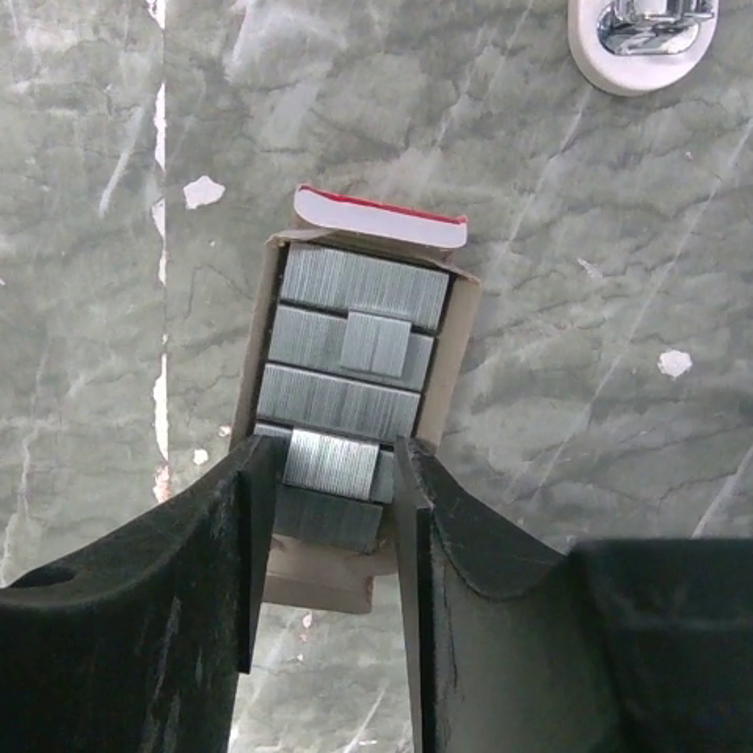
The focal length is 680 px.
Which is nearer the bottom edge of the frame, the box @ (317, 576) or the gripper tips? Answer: the box @ (317, 576)
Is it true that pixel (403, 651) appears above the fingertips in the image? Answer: no
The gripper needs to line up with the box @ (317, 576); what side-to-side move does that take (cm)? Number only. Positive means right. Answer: -0.4
